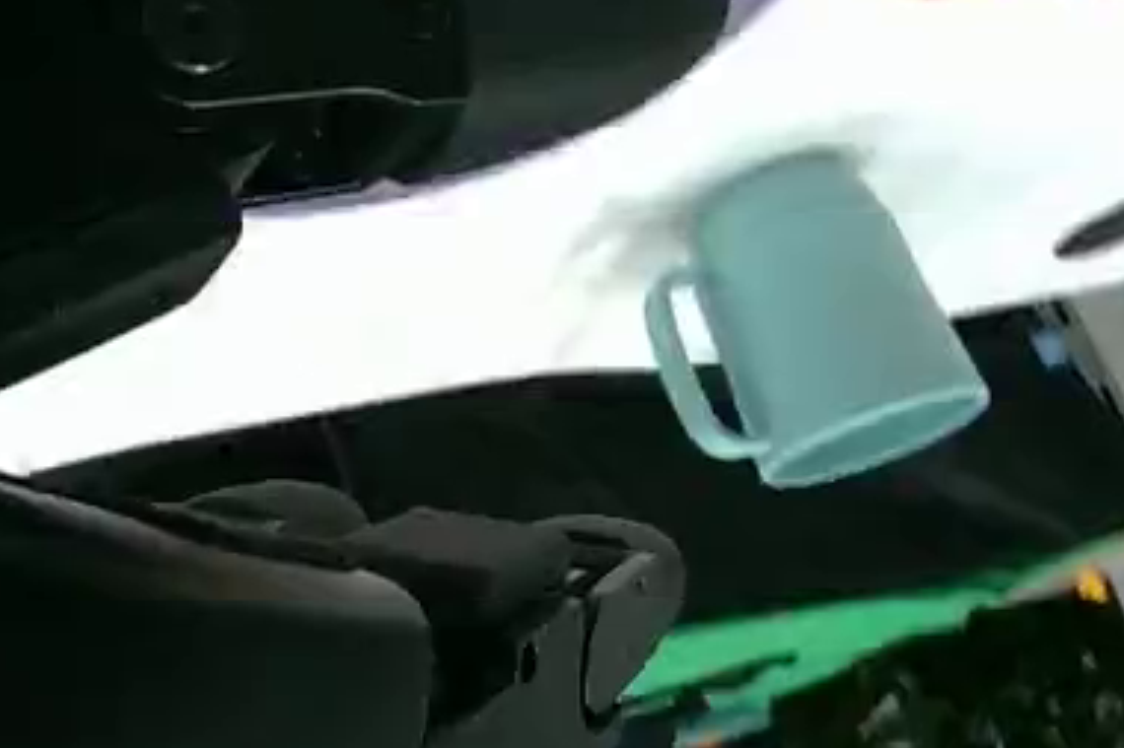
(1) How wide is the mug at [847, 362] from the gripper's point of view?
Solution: 9.4 cm wide.
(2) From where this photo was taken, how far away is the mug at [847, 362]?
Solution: Roughly 36.7 cm from the viewpoint.
